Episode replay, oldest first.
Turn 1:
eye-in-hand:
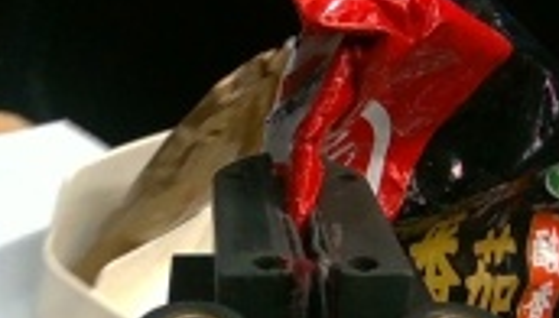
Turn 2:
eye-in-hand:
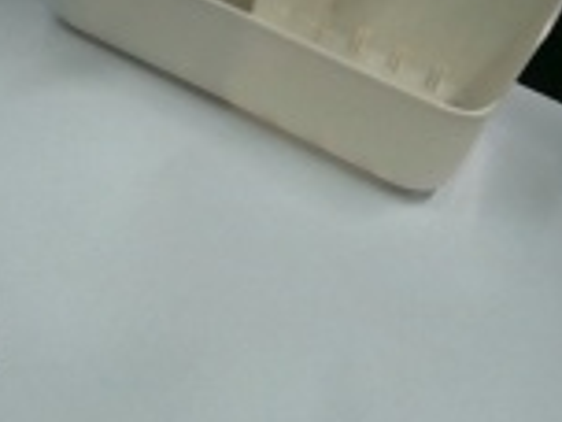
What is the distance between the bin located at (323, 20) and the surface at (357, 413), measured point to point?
My estimate is 266mm.
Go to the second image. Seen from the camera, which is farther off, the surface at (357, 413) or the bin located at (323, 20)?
The bin located at (323, 20) is the more distant one.
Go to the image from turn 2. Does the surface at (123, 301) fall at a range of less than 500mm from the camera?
yes
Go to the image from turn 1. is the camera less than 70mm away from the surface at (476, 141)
no
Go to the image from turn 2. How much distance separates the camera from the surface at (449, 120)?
Somewhere near 332mm.
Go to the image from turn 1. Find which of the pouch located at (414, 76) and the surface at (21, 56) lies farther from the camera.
The surface at (21, 56) is further.
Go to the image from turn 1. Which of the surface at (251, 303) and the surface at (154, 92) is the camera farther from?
The surface at (154, 92) is the more distant one.
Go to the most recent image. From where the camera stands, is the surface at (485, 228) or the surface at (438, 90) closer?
the surface at (485, 228)
